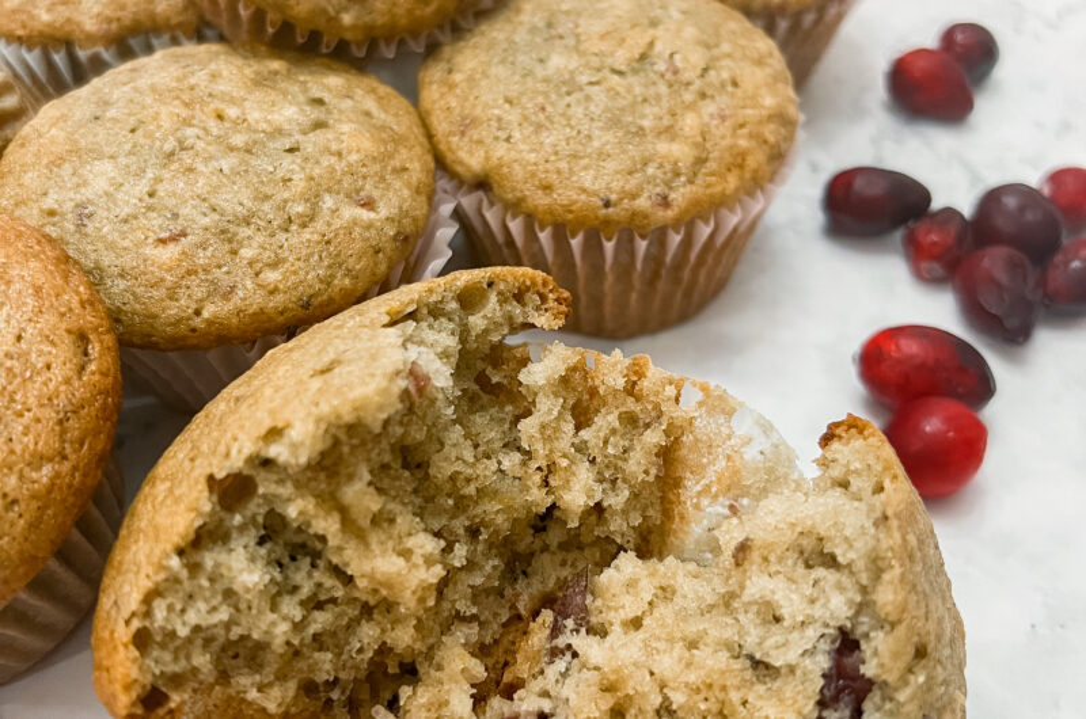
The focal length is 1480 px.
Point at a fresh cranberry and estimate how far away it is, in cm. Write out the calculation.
Pixel: (923, 366)
Opposite edges: (859, 357), (994, 379)
Span in pixels = √((994 - 859)² + (379 - 357)²) = 137 px
True span ≈ 2.2 cm
Distance from the camera = focal length · true span / span in pixels = 1480 · 2.2 / 137 = 23.8 cm
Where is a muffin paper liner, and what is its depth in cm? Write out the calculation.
Pixel: (621, 259)
Opposite edges: (477, 251), (735, 262)
Span in pixels = √((735 - 477)² + (262 - 251)²) = 258 px
True span ≈ 4.3 cm
Distance from the camera = focal length · true span / span in pixels = 1480 · 4.3 / 258 = 24.7 cm
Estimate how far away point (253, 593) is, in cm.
18.2
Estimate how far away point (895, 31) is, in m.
0.31
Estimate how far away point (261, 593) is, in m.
0.18
